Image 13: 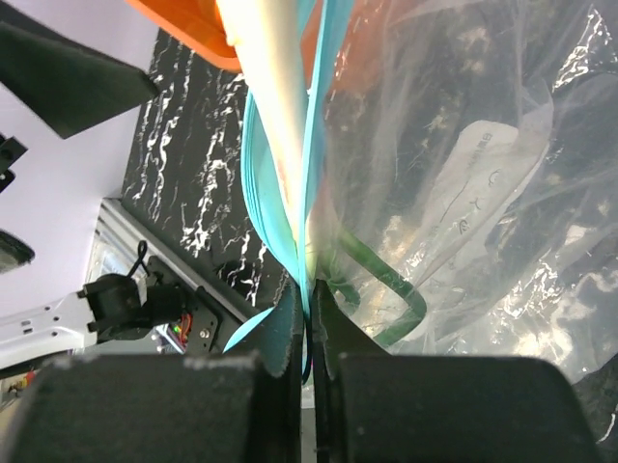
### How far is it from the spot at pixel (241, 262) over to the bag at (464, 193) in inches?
12.3

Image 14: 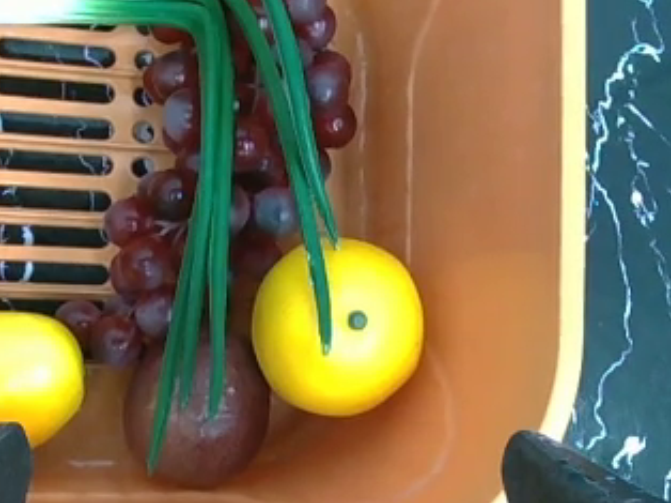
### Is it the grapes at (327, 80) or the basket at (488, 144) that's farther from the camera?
grapes

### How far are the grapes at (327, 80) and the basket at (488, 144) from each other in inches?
3.1

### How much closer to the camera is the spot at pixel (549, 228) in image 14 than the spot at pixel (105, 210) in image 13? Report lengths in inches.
19.8

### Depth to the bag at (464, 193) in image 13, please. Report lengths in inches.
14.2

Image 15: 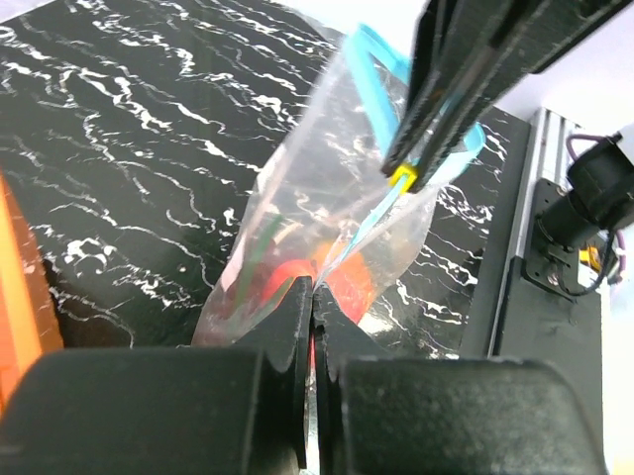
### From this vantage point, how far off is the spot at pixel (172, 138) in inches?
18.5

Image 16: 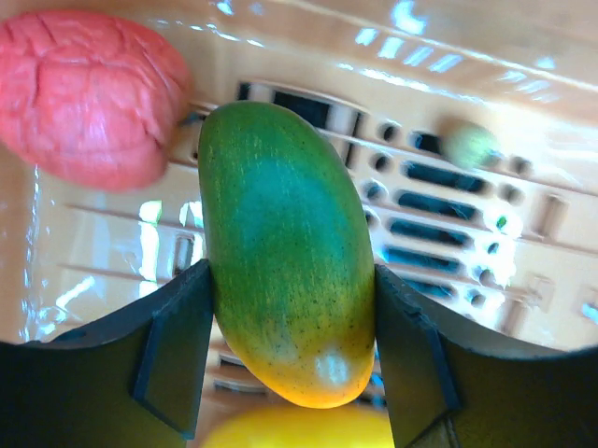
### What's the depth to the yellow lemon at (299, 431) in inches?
7.6

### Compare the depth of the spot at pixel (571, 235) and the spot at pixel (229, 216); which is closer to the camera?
spot at pixel (229, 216)

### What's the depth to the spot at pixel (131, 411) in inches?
2.8

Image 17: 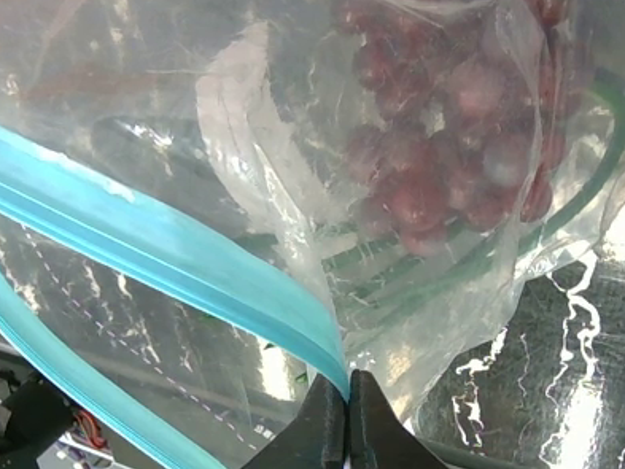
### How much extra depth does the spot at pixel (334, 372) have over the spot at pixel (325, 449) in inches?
1.3

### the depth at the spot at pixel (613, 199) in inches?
11.7

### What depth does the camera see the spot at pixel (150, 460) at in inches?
24.0

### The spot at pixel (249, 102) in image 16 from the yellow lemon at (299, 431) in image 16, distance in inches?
6.6

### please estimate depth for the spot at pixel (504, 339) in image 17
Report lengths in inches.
14.3

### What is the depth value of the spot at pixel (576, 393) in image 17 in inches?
14.1

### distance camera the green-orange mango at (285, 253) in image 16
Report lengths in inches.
4.5

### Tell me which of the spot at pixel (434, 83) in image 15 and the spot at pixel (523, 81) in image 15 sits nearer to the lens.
spot at pixel (434, 83) in image 15

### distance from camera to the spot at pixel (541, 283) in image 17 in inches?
13.2

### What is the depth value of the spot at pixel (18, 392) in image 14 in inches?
11.2

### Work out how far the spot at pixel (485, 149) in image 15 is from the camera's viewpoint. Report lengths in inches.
23.7

